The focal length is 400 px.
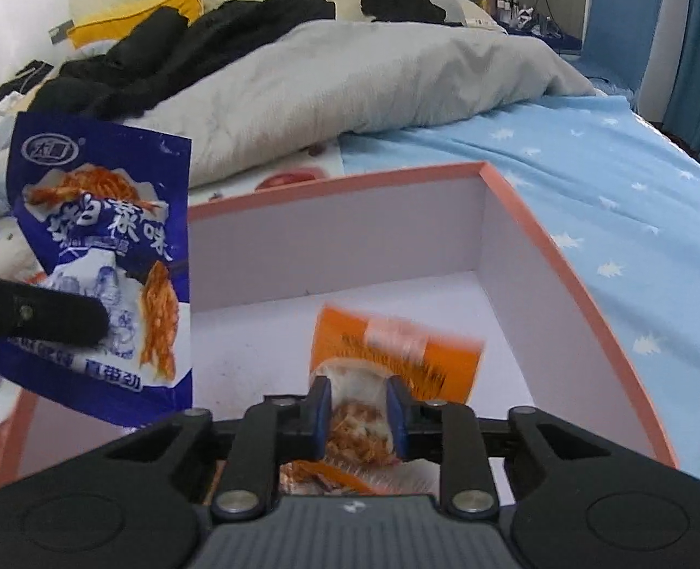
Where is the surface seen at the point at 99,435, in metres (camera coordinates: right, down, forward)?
(-0.187, 0.112, 0.243)

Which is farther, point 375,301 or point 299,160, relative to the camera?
point 299,160

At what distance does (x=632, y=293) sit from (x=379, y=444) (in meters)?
0.317

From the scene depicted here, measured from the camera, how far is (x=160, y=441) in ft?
0.249

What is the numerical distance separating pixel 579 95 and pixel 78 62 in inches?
40.65

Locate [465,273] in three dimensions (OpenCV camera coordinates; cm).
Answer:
(10.8, -1.0, 36.8)

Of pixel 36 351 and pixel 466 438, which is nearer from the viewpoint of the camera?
pixel 466 438

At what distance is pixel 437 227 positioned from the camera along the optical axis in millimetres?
331

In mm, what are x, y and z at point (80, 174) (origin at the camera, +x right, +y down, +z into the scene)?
(-135, -55, 165)

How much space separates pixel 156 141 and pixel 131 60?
0.653 m

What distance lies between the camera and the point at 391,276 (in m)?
0.367

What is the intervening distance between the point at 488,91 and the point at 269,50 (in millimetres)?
395

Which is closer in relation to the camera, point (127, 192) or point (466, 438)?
point (466, 438)

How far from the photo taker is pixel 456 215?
1.060 ft

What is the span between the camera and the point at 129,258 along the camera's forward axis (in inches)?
6.38

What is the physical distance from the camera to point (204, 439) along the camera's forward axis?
8.0cm

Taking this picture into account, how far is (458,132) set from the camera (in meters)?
0.557

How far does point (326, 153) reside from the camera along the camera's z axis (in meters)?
0.540

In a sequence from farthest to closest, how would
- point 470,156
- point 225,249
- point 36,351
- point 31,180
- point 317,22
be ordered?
point 317,22 > point 470,156 > point 225,249 > point 31,180 > point 36,351

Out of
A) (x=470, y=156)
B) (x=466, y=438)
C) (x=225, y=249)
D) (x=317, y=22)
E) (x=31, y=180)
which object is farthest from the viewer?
(x=317, y=22)

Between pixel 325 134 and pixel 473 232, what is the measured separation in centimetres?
28.0

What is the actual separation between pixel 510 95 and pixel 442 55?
0.148 m

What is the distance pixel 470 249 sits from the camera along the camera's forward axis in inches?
13.73
